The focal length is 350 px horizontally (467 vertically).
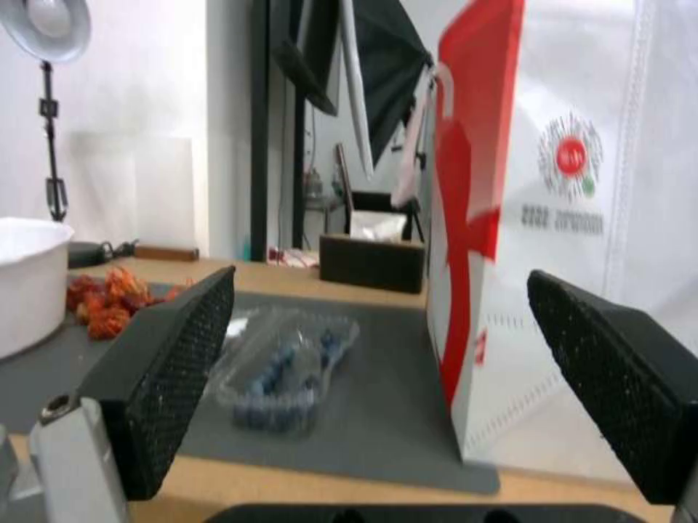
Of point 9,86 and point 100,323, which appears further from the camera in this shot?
point 9,86

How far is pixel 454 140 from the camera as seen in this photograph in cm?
32.7

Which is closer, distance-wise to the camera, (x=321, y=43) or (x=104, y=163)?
(x=104, y=163)

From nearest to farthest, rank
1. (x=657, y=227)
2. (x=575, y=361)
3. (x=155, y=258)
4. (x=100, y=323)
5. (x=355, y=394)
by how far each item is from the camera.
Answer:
(x=575, y=361)
(x=657, y=227)
(x=355, y=394)
(x=100, y=323)
(x=155, y=258)

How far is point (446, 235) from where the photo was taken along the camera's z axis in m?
0.353

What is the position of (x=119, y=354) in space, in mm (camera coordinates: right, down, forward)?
(-51, 15, 77)

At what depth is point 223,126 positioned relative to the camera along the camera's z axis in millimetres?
951

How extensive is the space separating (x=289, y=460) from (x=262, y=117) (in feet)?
2.780

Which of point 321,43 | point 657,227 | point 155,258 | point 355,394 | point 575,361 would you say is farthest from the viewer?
point 321,43

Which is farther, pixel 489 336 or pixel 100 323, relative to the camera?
pixel 100 323

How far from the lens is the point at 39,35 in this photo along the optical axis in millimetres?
598

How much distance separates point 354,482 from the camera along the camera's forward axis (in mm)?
267

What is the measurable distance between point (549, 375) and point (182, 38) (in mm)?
936

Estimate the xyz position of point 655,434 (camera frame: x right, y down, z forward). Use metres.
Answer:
(0.062, 0.027, 0.072)

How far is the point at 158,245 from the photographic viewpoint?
89.4 cm

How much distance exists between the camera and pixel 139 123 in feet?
2.918

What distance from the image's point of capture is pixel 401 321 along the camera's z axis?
58.7 cm

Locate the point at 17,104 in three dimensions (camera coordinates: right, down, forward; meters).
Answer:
(-0.868, -0.308, 0.905)

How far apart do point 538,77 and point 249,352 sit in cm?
38.0

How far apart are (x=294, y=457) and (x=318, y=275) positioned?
555mm

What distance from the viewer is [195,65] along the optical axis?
0.854 m

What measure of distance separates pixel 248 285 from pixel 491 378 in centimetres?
55.8

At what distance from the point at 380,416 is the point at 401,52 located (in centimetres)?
126.6
